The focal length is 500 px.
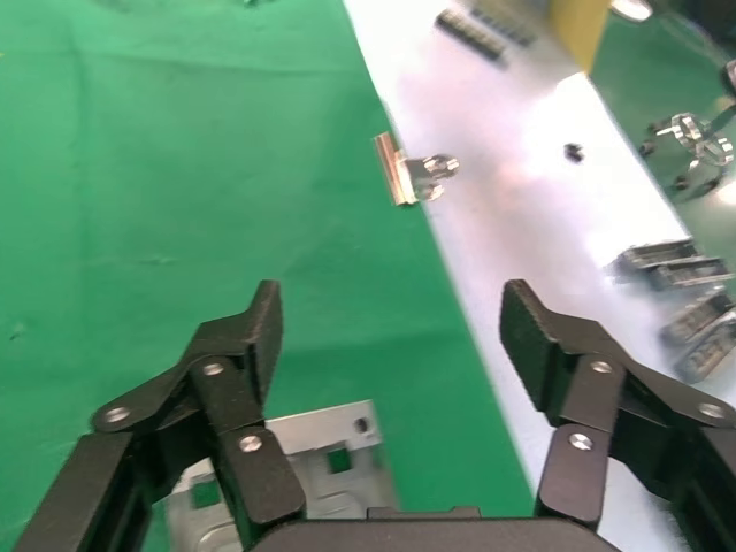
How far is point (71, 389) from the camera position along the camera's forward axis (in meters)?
0.26

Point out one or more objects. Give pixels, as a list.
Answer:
- bracket [324, 442]

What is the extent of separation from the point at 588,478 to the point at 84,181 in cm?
33.8

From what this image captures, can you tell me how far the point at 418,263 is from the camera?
359 millimetres

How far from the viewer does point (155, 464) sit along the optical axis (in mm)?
97

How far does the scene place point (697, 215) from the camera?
202.1cm

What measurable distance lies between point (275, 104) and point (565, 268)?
13.49 inches

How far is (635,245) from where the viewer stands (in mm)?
571

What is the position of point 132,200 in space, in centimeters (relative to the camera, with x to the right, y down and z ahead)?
(-15.2, -4.9, 32.3)

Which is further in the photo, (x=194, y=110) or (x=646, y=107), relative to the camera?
(x=646, y=107)

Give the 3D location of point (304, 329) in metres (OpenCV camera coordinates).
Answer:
(-0.039, 0.033, 0.309)

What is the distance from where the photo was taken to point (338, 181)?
15.07 inches

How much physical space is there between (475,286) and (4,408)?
0.38m

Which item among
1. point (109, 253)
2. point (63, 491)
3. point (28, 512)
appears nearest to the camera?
point (63, 491)

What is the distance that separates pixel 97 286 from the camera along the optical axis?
28.7cm

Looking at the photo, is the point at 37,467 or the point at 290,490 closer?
the point at 290,490

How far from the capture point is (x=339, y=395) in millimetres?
294

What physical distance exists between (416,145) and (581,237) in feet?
0.71
